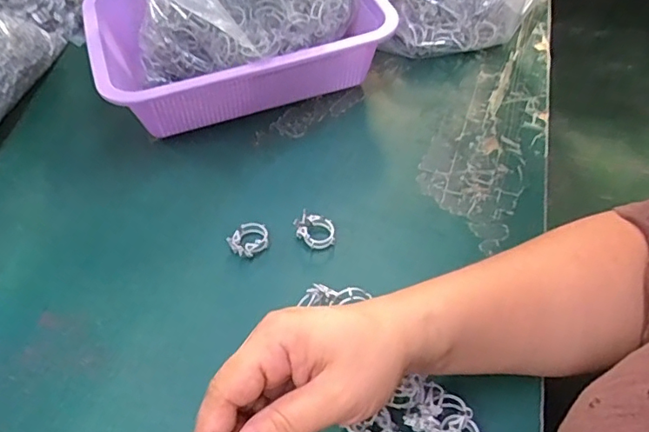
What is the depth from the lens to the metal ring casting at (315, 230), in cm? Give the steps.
Edge pixels: (295, 230), (335, 230)
True size across the line of sight ~ 3.1 cm
Size in pixels = 335 - 295 = 40 px
Focal length ~ 530 px
Depth = focal length * true size / size in pixels = 530 * 3.1 / 40 = 41.1 cm
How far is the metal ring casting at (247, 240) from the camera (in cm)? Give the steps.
Edge pixels: (226, 240), (269, 240)
True size across the line of sight ~ 3.3 cm
Size in pixels = 269 - 226 = 43 px
Depth = focal length * true size / size in pixels = 530 * 3.3 / 43 = 40.7 cm
